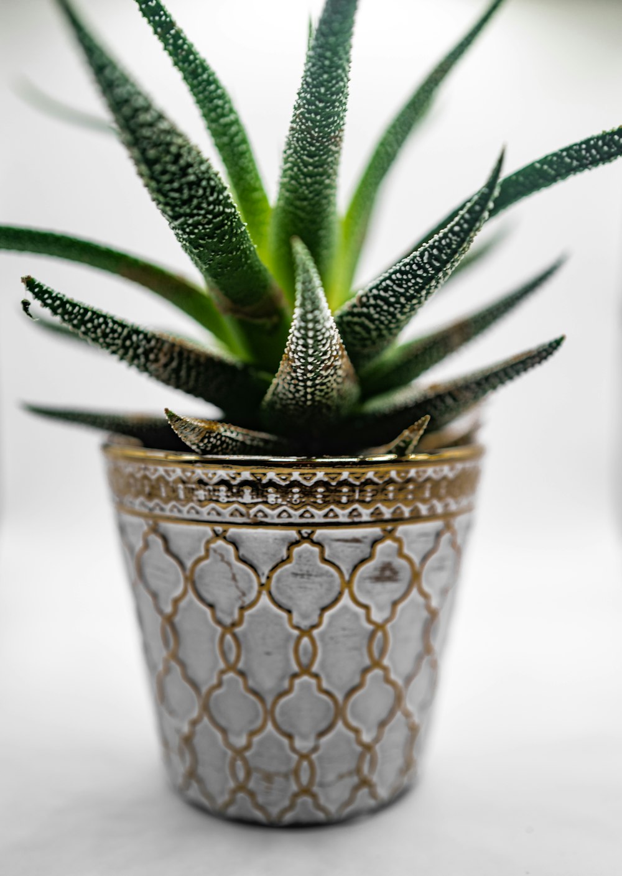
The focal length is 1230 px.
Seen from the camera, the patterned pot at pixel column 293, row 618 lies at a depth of 26.5 centimeters.
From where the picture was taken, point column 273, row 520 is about 25.9 centimeters away.
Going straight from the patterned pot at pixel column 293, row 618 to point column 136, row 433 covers 6.3 centimeters.
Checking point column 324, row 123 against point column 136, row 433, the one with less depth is point column 324, row 123.
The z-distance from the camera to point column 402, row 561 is 27.0 centimeters.
